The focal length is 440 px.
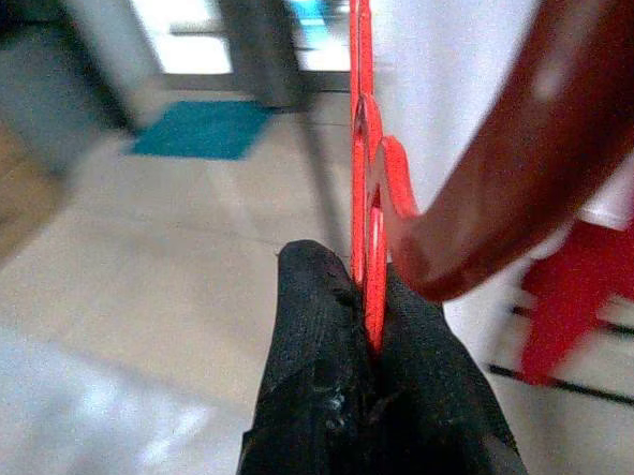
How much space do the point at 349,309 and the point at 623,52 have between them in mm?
49

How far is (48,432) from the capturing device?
888 millimetres

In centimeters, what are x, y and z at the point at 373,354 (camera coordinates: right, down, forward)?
(0.9, 1.8, 6.5)

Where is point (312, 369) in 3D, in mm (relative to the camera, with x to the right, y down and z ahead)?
(-1, 18, 59)

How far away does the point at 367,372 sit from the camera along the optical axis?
6.2cm

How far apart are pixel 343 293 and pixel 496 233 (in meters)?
0.028

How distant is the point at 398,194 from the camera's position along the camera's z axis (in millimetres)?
65

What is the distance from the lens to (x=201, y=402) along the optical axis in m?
0.869

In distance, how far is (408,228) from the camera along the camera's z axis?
6.2 cm

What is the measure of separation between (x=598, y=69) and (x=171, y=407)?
958 mm

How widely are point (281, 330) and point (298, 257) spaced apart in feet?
0.070

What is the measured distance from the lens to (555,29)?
0.169 ft

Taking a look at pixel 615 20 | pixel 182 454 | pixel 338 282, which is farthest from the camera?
pixel 182 454

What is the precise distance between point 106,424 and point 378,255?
0.991 meters

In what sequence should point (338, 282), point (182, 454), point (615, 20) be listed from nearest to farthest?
point (615, 20), point (338, 282), point (182, 454)

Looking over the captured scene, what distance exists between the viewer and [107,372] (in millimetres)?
947

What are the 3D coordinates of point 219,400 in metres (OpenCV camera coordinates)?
(-0.195, 0.327, 0.866)

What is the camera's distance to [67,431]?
88.3 cm

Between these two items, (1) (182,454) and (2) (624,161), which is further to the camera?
(1) (182,454)

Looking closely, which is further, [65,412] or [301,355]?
[65,412]

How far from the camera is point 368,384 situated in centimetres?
6.1

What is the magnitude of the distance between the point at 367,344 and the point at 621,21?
0.169 ft
